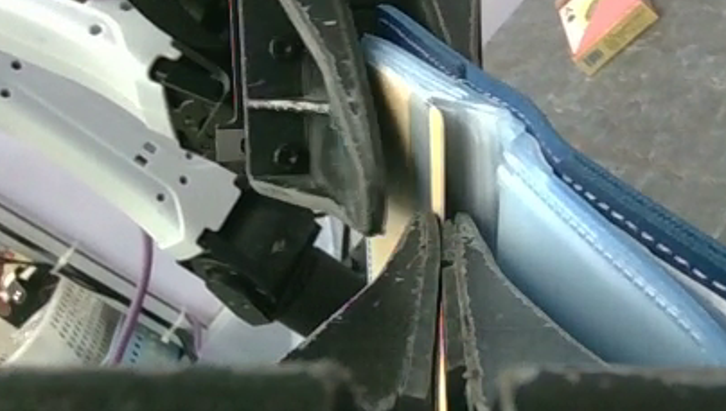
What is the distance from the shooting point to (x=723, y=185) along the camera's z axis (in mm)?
375

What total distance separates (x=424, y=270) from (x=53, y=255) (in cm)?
84.1

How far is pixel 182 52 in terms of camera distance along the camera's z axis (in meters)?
0.349

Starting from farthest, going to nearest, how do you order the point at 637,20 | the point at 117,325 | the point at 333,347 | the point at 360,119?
the point at 117,325 > the point at 637,20 > the point at 360,119 > the point at 333,347

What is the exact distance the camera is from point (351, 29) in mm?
176

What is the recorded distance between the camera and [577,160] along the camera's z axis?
0.125m

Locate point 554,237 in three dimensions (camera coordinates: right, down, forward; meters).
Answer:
(0.030, 0.005, 0.121)

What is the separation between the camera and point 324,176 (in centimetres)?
19.7

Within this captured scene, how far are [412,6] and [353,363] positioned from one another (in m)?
0.134

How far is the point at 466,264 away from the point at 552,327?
25 millimetres

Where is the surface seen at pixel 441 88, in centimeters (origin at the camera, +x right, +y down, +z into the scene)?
(1.6, -2.3, 15.1)

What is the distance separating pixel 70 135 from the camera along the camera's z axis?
1.631ft

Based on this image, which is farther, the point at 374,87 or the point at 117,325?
the point at 117,325

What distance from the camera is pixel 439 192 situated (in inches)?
5.94

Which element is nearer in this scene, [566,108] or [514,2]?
[566,108]

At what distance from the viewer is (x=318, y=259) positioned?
59.2 cm

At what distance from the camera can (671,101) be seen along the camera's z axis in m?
0.452

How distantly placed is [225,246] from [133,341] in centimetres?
42.7

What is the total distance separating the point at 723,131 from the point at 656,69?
0.336 ft

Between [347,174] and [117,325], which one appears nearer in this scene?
[347,174]

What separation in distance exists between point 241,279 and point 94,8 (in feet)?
0.745

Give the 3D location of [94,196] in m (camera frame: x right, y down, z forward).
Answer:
(-0.285, -0.012, 0.872)

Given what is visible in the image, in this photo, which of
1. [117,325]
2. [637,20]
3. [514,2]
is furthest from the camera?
[117,325]
